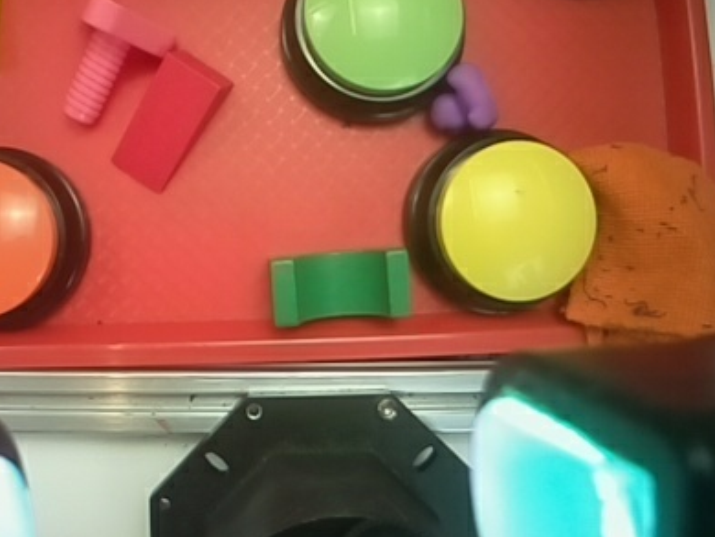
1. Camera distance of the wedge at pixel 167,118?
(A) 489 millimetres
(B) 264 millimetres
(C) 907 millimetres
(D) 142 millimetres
(B) 264 millimetres
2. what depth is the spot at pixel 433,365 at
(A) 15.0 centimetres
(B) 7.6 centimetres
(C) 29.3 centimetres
(C) 29.3 centimetres
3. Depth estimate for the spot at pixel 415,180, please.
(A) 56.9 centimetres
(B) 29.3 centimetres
(B) 29.3 centimetres
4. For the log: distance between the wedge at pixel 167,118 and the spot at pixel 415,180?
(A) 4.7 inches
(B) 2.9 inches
(A) 4.7 inches
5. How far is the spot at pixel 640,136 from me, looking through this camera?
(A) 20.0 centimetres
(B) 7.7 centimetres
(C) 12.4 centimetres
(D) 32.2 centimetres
(D) 32.2 centimetres
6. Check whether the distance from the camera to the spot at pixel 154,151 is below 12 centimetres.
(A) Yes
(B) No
(B) No
